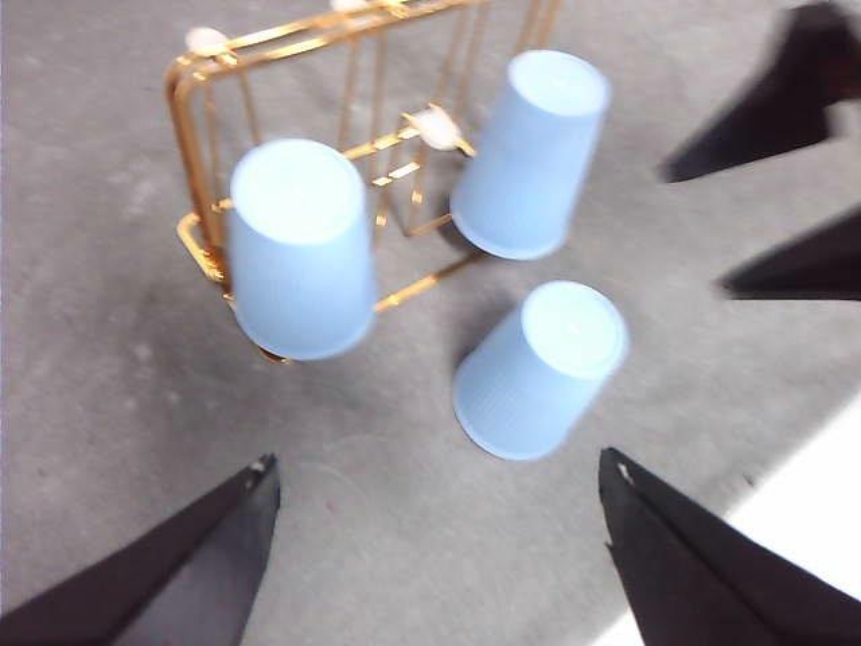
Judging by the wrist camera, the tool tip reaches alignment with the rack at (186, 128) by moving up.
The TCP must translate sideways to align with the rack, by 0.12m left.
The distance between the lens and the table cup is 0.31m.
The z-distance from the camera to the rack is 0.28m.
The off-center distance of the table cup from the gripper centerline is 0.05m right.
